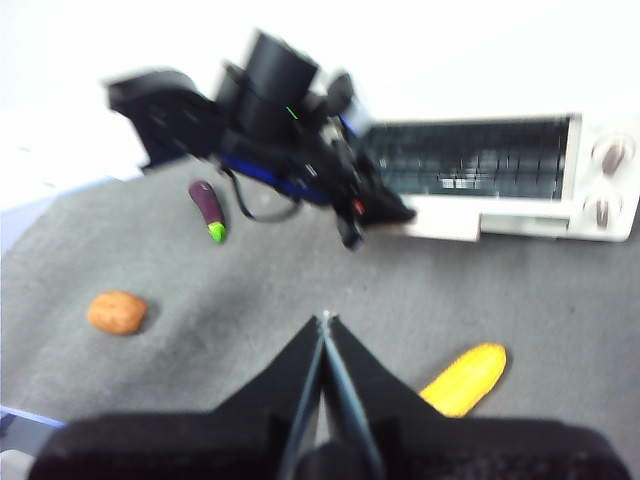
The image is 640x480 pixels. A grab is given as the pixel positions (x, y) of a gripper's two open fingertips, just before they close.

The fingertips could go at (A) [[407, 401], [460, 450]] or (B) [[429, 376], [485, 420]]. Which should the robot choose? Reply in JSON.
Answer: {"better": "B", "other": "slips"}

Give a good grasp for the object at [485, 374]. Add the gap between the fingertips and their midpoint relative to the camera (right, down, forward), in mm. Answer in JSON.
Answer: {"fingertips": [[450, 362], [496, 404]], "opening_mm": 62, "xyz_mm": [151, 151, 474]}

